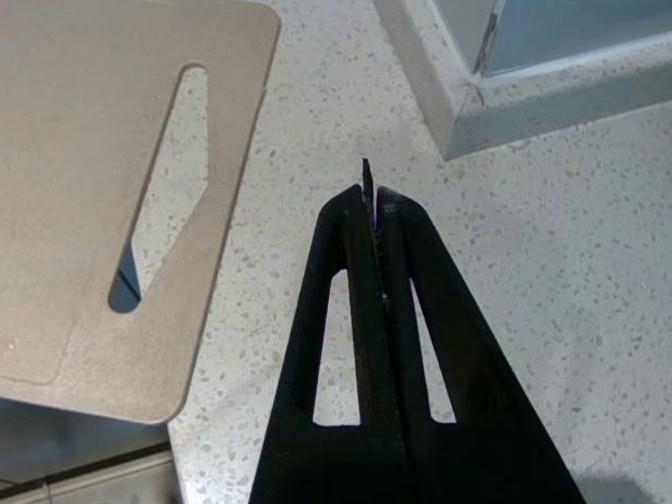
(1) What's the distance to the spot at pixel (97, 365) from the camera position?
A: 34.5 centimetres
B: 19.7 centimetres
Solution: A
(2) does the spot at pixel (379, 0) exceed 70 centimetres in distance from the camera
A: Yes
B: No
Solution: B
(3) What is the distance between the camera and the spot at pixel (54, 210)?
A: 38.3 centimetres
B: 23.6 centimetres
Solution: A
